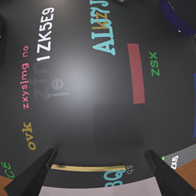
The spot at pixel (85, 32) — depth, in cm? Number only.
7.9
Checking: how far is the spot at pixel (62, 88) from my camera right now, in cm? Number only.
8.0
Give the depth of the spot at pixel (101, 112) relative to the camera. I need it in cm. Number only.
8.2
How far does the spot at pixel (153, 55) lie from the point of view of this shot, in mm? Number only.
82
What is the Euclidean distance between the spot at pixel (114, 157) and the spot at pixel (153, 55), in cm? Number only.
8.9
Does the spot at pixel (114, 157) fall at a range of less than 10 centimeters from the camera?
Yes
